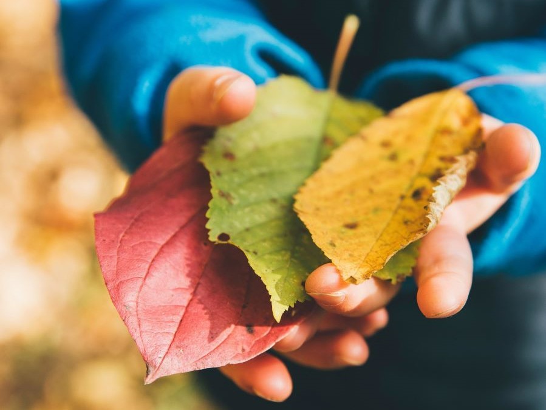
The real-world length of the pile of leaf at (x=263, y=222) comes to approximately 0.098 meters.
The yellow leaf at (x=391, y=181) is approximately 0.030 meters in width.
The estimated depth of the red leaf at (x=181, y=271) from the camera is 0.165 meters.
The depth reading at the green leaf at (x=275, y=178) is 0.184 meters.
